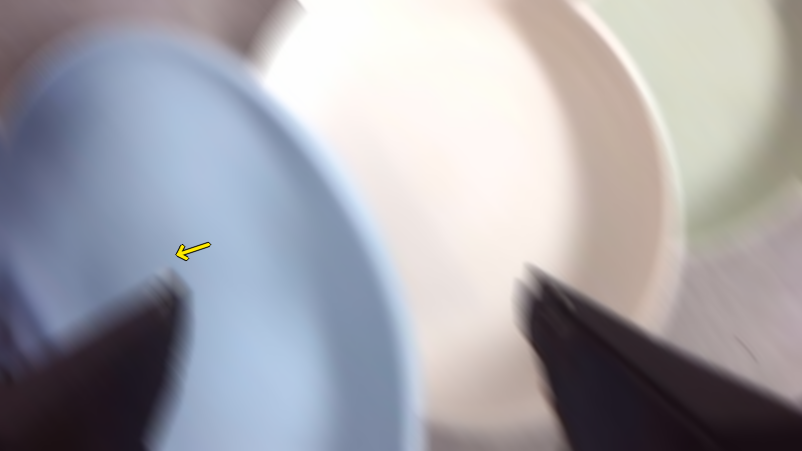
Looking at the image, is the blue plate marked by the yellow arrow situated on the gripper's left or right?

For alignment with the blue plate marked by the yellow arrow, the direction of travel is left.

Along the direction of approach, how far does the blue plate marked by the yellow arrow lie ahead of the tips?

Only counting the approach direction, the blue plate marked by the yellow arrow is forward of the fingertip plane by 94 millimeters.

